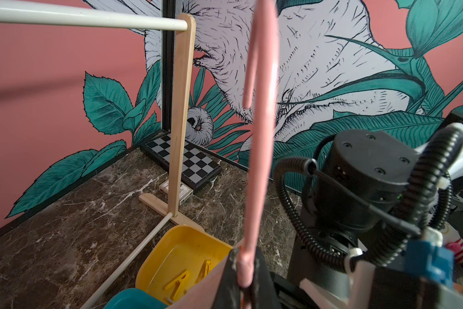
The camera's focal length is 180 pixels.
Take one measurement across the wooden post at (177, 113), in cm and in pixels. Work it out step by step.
Actual size ≈ 43.3 cm
Edges: (169, 211), (187, 14)
Apparent size = √((187 − 169)² + (211 − 14)²) = 198 px
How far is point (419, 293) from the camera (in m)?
0.060
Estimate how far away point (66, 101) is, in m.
0.469
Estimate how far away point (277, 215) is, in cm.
62.4
